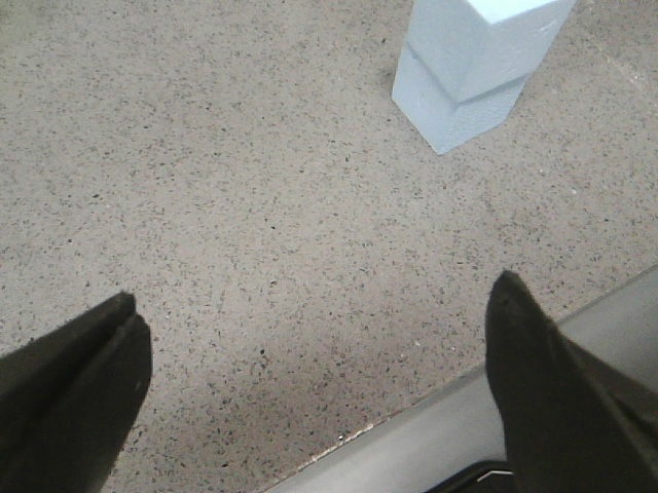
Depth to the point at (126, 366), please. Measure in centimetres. 8.8 cm
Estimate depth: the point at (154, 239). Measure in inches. 12.5 in
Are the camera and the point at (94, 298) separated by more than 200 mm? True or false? True
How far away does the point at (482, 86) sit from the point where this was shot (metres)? 0.299 m
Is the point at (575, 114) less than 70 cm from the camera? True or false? True
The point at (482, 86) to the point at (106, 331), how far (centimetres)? 26.8 cm
